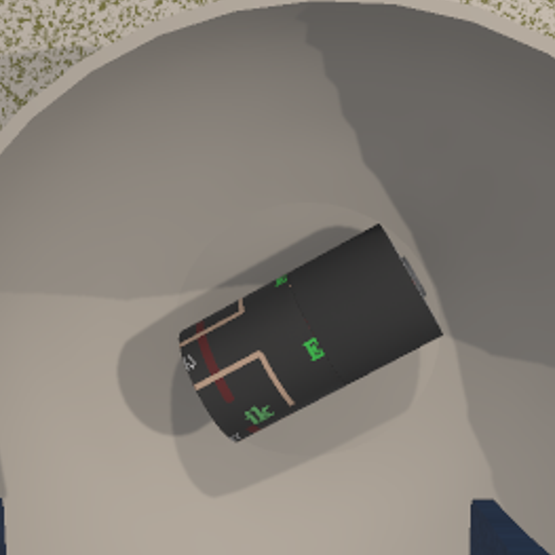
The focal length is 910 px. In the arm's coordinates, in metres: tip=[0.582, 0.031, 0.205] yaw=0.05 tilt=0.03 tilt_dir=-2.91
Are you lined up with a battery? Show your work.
Battery: pixel (307, 334)
Going straight down, the gripper lands at: (245, 300)
Offset right in the image ~ 0.015 m
Offset up in the image ~ -0.005 m
Image right, in the arm's axes = (cos(yaw), sin(yaw)) = (cos(0.05), sin(0.05)) = (0.999, 0.050)
Image up, in the arm's axes = (-sin(yaw), cos(yaw)) = (-0.050, 0.999)
Move = offset right * image right + offset up * image up = 0.015 * (0.999, 0.050) + (-0.005) * (-0.050, 0.999) = (0.015, -0.004) m
New position = tip + move = (0.582, 0.031) + (0.015, -0.004) = (0.597, 0.027) m
Length of the move = sqrt(0.015**2 + (-0.004)**2) = 0.016 m
Lined up (within 0.02 m)? 0.016 < 0.02, so yes
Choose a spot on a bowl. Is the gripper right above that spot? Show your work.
Bowl: pixel (250, 186)
Going straight down, the gripper lands at: (245, 300)
Offset right in the image ~ 0.001 m
Offset up in the image ~ 0.027 m
Image right, in the arm's axes = (cos(yaw), sin(yaw)) = (cos(0.05), sin(0.05)) = (0.999, 0.050)
Image up, in the arm's axes = (-sin(yaw), cos(yaw)) = (-0.050, 0.999)
Move = offset right * image right + offset up * image up = 0.001 * (0.999, 0.050) + 0.027 * (-0.050, 0.999) = (0.000, 0.027) m
New position = tip + move = (0.582, 0.031) + (0.000, 0.027) = (0.582, 0.058) m
Length of the move = sqrt(0.000**2 + 0.027**2) = 0.027 m
Lined up (within 0.02 m)? 0.027 >= 0.02, so no
